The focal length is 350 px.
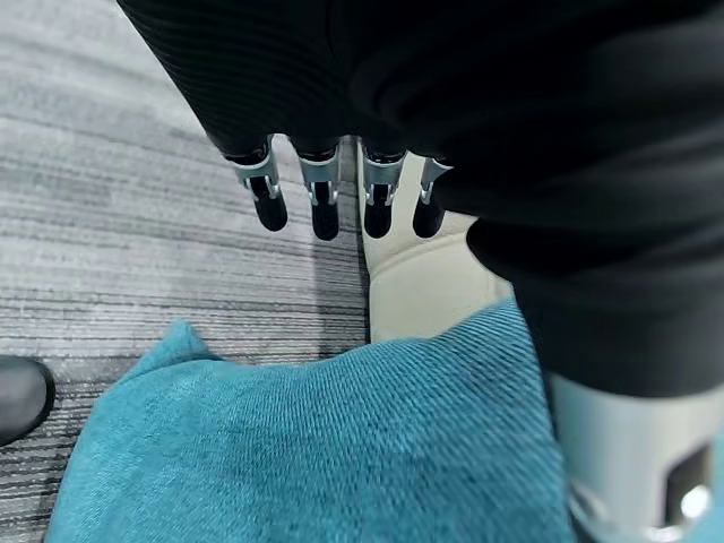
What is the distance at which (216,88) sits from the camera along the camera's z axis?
82 millimetres

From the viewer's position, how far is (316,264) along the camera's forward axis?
588 millimetres

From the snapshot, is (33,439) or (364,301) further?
(364,301)

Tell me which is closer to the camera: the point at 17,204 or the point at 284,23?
the point at 284,23

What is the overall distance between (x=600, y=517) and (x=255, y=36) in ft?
0.375

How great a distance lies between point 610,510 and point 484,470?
3.2cm

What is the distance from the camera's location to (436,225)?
17.8 cm

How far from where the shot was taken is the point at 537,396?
10.1 cm

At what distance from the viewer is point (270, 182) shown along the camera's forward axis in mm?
147

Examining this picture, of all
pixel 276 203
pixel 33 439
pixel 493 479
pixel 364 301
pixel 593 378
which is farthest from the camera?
pixel 364 301

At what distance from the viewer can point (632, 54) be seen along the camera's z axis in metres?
0.040

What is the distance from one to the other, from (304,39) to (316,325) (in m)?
0.508

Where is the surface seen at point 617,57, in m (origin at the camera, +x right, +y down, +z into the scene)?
(0.028, -0.027, 0.040)

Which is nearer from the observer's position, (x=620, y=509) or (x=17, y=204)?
(x=620, y=509)

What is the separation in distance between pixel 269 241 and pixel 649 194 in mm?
545

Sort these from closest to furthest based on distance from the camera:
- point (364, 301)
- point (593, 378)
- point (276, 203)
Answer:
point (593, 378), point (276, 203), point (364, 301)

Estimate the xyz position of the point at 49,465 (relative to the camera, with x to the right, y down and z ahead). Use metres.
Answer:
(-0.338, 0.183, 0.371)

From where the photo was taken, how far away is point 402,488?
0.336ft

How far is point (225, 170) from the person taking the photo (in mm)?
543

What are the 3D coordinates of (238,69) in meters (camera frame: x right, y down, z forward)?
(-0.028, -0.047, 0.076)

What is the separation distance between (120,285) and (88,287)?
0.103 feet

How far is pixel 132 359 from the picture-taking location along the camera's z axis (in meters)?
0.425
